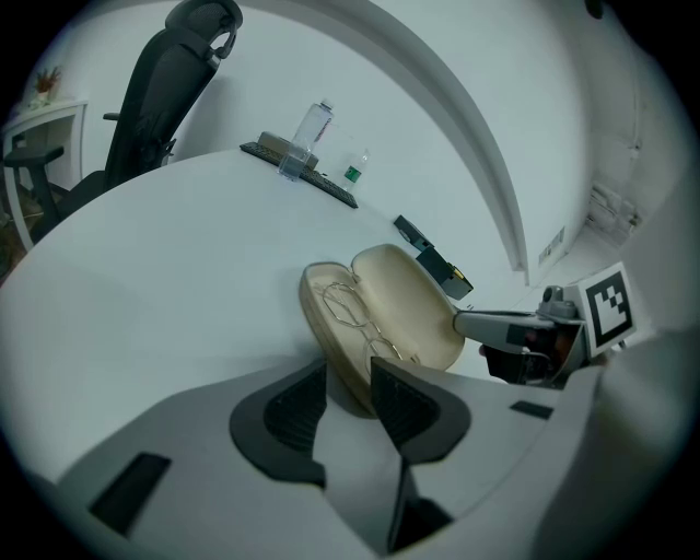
- the lid near <411, 306> z-depth: 18.3 centimetres
- lens-to-spot at <231, 277> distance: 12.5 centimetres
- farther from viewpoint the spot at <263, 199> vs the spot at <384, 126>: The spot at <384, 126>
- nearer to lens (the spot at <363, 342> / the spot at <385, 403>): The spot at <385, 403>
- farther from viewpoint the spot at <356, 195> vs the spot at <231, 276>: The spot at <356, 195>
